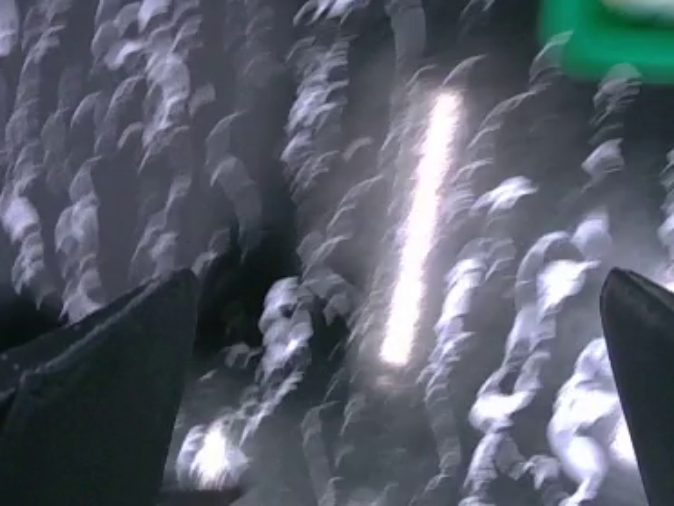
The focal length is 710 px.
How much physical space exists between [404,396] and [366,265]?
0.073 metres

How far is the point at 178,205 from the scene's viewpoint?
1.412ft

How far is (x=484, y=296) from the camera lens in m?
0.348

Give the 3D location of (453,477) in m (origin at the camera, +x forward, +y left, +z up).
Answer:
(0.381, -0.062, -0.118)

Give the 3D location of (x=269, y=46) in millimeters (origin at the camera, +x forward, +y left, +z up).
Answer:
(376, 36, 110)

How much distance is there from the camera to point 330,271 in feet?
1.275

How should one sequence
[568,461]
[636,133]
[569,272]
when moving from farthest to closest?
[568,461] > [569,272] > [636,133]

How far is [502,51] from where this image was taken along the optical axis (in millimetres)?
315

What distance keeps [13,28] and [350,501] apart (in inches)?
14.26

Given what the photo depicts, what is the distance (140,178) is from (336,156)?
13.7 cm

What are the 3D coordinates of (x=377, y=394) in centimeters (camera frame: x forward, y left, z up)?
(39.2, -2.3, -7.6)

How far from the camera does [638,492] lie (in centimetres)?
33.3

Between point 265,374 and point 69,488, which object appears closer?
point 69,488

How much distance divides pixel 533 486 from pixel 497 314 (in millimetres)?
91

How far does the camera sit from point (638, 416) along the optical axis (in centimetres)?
12.5

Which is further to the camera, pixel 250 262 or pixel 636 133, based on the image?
pixel 250 262

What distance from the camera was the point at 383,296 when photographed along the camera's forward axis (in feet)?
1.234

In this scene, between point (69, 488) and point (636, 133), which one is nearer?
point (69, 488)

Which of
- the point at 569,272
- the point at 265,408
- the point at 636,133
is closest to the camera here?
the point at 636,133

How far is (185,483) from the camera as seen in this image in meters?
0.481

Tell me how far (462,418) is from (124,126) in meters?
0.261

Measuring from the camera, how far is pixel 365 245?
1.229 ft

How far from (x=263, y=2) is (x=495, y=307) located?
19.9 centimetres
